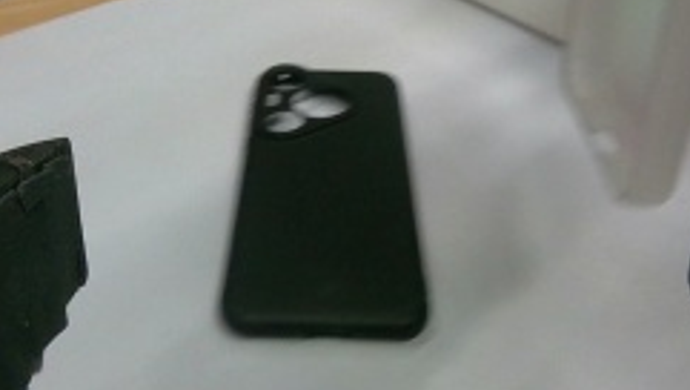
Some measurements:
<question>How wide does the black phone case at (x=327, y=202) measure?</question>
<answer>around 7.4cm</answer>
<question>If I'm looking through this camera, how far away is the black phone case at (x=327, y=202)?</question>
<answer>around 26.4cm</answer>
